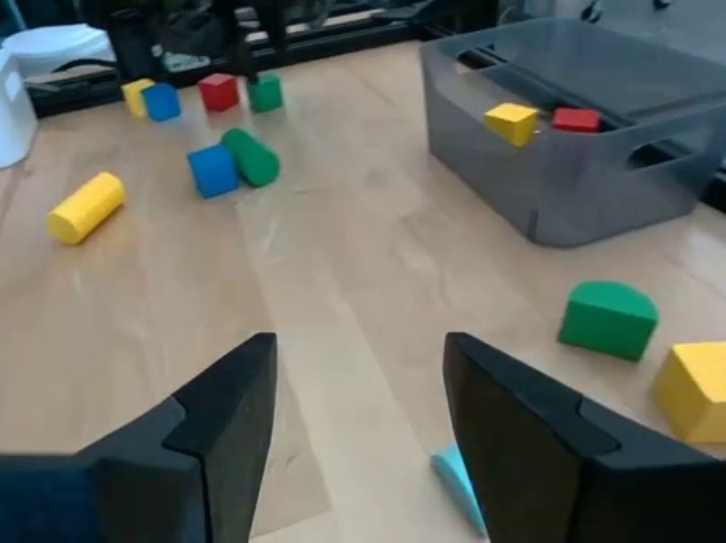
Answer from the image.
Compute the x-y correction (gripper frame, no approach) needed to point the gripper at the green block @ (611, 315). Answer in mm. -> Right: 132mm, down: 51mm.
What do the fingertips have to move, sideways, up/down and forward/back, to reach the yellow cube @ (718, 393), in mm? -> Right: 150mm, down: 61mm, forward: 71mm.
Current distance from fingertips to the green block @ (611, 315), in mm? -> 186mm.
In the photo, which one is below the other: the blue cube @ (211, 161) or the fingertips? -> The fingertips.
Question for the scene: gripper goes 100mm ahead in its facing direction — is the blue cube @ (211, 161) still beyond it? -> Yep.
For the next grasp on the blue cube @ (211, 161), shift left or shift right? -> Left.
